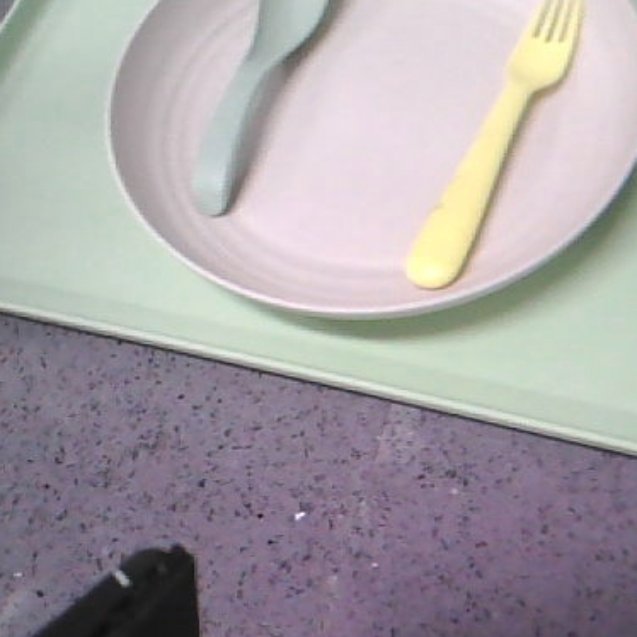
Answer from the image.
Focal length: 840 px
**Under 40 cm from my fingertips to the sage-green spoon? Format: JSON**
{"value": true}

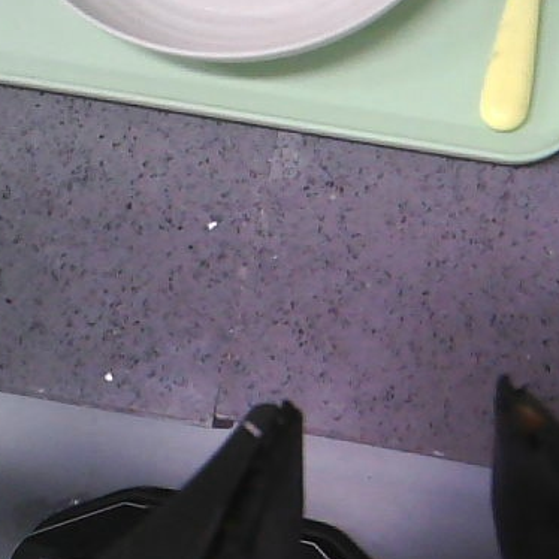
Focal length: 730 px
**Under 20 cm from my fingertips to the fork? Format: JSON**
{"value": false}

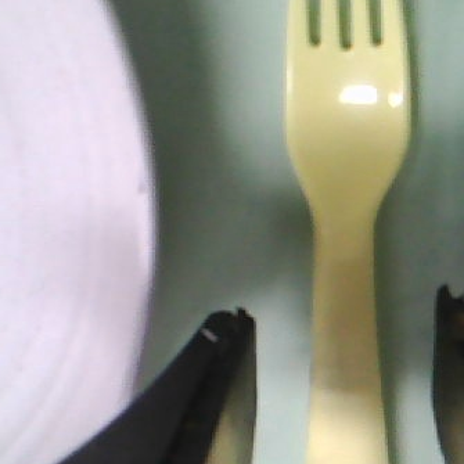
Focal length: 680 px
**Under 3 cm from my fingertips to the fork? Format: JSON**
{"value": false}

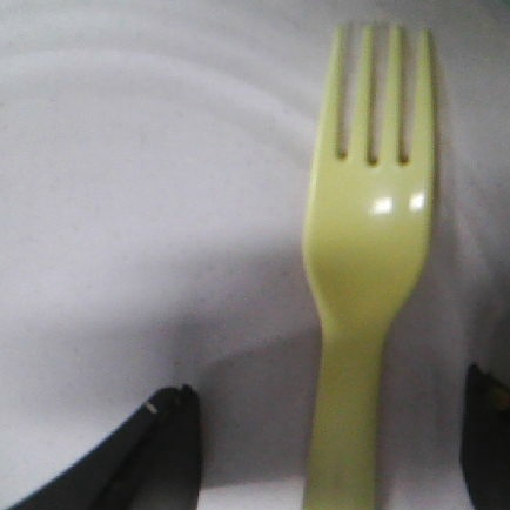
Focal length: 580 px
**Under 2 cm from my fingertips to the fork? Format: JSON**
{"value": false}

